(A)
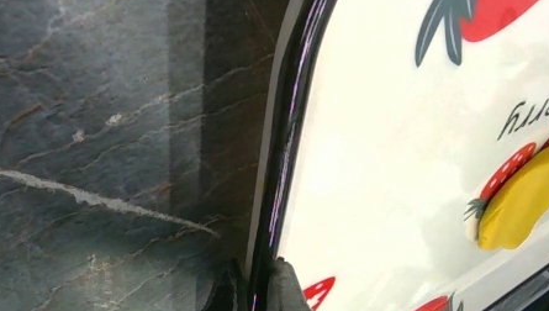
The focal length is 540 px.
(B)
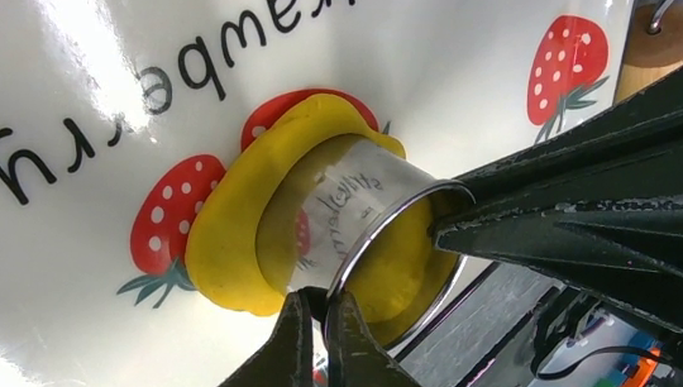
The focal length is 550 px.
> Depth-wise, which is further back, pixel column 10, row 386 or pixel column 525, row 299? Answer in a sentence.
Of pixel column 10, row 386 and pixel column 525, row 299, the more remote from the camera is pixel column 525, row 299.
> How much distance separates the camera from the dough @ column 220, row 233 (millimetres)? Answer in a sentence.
The dough @ column 220, row 233 lies at roughly 145 mm from the camera.
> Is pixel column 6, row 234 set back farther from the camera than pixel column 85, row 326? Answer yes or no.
No.
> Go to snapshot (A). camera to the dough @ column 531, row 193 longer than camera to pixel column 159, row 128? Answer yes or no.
Yes.
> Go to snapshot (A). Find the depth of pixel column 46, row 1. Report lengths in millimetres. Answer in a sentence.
Looking through the camera, pixel column 46, row 1 is about 78 mm away.
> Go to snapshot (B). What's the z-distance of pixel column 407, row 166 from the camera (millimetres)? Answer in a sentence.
Measured from the camera, pixel column 407, row 166 is 153 mm away.
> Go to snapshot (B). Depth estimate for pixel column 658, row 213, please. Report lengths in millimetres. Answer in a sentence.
Pixel column 658, row 213 has a depth from the camera of 135 mm.
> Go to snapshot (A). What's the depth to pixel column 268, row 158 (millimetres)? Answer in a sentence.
Pixel column 268, row 158 has a depth from the camera of 118 mm.
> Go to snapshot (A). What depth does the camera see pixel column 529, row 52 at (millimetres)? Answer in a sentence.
Relative to the camera, pixel column 529, row 52 sits at a depth of 180 mm.
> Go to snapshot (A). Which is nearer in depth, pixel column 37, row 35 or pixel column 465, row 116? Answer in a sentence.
Of pixel column 37, row 35 and pixel column 465, row 116, nearest the camera position is pixel column 37, row 35.
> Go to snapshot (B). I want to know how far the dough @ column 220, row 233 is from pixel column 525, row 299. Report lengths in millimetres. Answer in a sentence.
In the real scene, the dough @ column 220, row 233 and pixel column 525, row 299 are separated by 278 mm, point to point.
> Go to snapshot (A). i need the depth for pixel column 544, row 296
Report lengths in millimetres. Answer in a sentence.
Relative to the camera, pixel column 544, row 296 sits at a depth of 544 mm.
